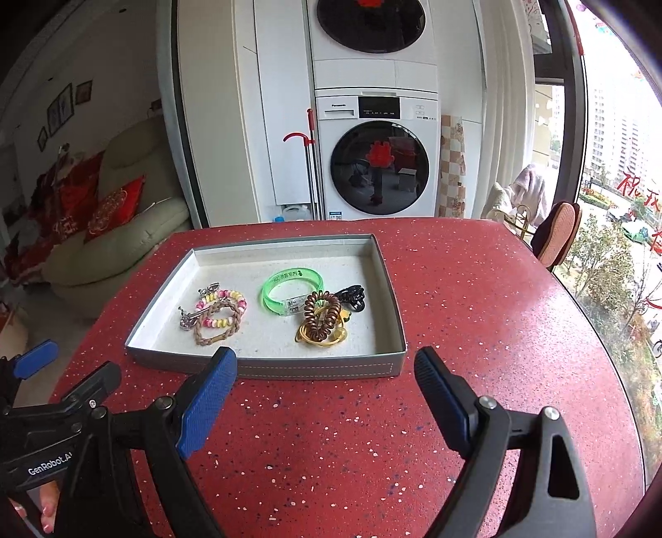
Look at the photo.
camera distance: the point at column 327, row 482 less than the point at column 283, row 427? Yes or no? Yes
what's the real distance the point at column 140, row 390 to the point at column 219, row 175 37.6 in
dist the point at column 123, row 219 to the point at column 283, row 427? 53.3 in
